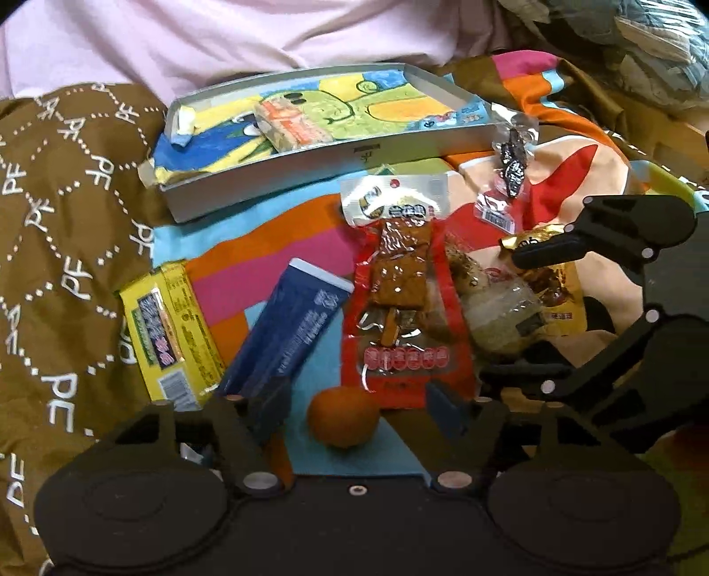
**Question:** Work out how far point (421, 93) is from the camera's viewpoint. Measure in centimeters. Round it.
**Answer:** About 40cm

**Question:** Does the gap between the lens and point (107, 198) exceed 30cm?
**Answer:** No

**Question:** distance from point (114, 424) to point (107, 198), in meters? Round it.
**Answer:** About 0.18m

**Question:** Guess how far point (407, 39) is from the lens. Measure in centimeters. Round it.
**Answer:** About 40cm

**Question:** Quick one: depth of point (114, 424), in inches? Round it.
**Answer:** About 5in

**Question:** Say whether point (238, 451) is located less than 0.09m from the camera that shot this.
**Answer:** Yes

